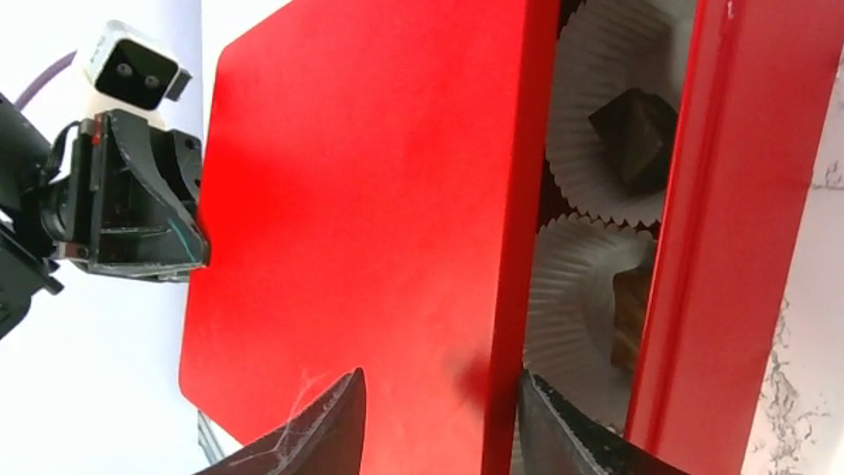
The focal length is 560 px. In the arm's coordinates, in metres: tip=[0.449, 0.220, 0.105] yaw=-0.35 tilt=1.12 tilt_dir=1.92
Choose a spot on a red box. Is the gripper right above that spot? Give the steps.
Red box: at (733, 252)
Spot straight below the gripper: (450, 384)
Offset right in the picture ≈ 0.051 m
Offset up in the picture ≈ 0.036 m
Picture right, in the arm's axes = (cos(yaw), sin(yaw)) = (cos(-0.35), sin(-0.35)) = (0.939, -0.343)
Picture up, in the arm's axes = (-sin(yaw), cos(yaw)) = (0.343, 0.939)
Move = offset right × picture right + offset up × picture up = 0.051 × (0.939, -0.343) + 0.036 × (0.343, 0.939) = (0.060, 0.016) m
Target = tip + move = (0.449, 0.220) + (0.060, 0.016) = (0.509, 0.236) m
Length of the move = √(0.060² + 0.016²) = 0.062 m
Lined up (within 0.02 m)? 0.062 ≥ 0.02, so no
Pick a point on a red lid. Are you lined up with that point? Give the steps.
Red lid: at (365, 209)
Spot straight below the gripper: (450, 384)
Offset right in the picture ≈ -0.045 m
Offset up in the picture ≈ 0.051 m
Picture right, in the arm's axes = (cos(yaw), sin(yaw)) = (cos(-0.35), sin(-0.35)) = (0.939, -0.343)
Picture up, in the arm's axes = (-sin(yaw), cos(yaw)) = (0.343, 0.939)
Move = offset right × picture right + offset up × picture up = -0.045 × (0.939, -0.343) + 0.051 × (0.343, 0.939) = (-0.025, 0.063) m
Target = tip + move = (0.449, 0.220) + (-0.025, 0.063) = (0.424, 0.283) m
Length of the move = √((-0.025)² + 0.063²) = 0.068 m
Lined up (within 0.02 m)? 0.068 ≥ 0.02, so no
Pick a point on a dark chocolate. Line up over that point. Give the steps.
Dark chocolate: at (634, 132)
Spot straight below the gripper: (450, 384)
Offset right in the picture ≈ 0.016 m
Offset up in the picture ≈ 0.072 m
Picture right, in the arm's axes = (cos(yaw), sin(yaw)) = (cos(-0.35), sin(-0.35)) = (0.939, -0.343)
Picture up, in the arm's axes = (-sin(yaw), cos(yaw)) = (0.343, 0.939)
Move = offset right × picture right + offset up × picture up = 0.016 × (0.939, -0.343) + 0.072 × (0.343, 0.939) = (0.040, 0.062) m
Target = tip + move = (0.449, 0.220) + (0.040, 0.062) = (0.489, 0.282) m
Length of the move = √(0.040² + 0.062²) = 0.074 m
Lined up before moving (within 0.02 m)? 0.074 ≥ 0.02, so no
